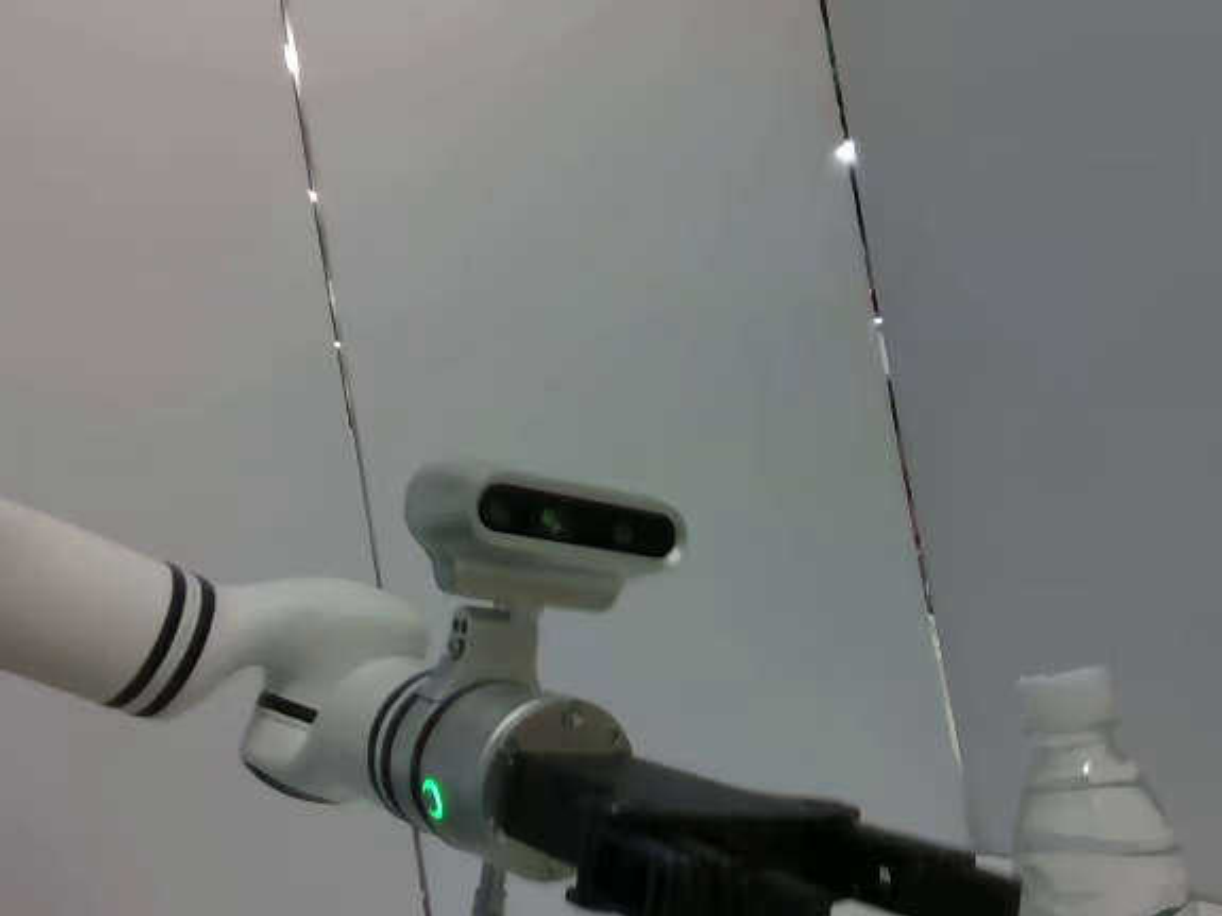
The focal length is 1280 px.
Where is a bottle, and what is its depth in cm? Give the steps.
Pixel: (1095, 872)
Edges: (1015, 864), (1177, 838)
Apparent size = sqrt((1177 - 1015)^2 + (864 - 838)^2) = 164 px
Real size: about 5.5 cm
Distance from the camera = focal length * real size / apparent size = 1280 * 5.5 / 164 = 42.9 cm
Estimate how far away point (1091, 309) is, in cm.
77.9
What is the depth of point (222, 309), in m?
0.825
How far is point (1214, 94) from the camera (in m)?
0.674
